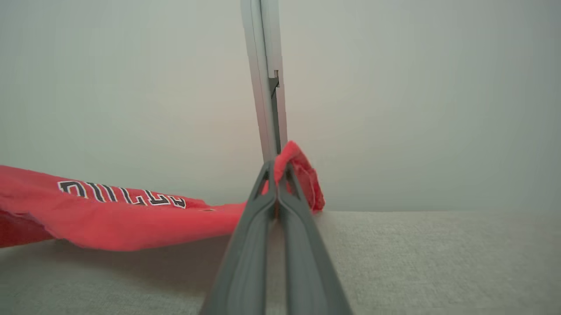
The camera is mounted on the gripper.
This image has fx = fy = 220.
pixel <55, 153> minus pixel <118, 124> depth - 3.4 in.
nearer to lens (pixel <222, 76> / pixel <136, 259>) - Pixel <136, 259>.
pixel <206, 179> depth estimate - 23.2 in.
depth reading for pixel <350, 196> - 21.6 in.
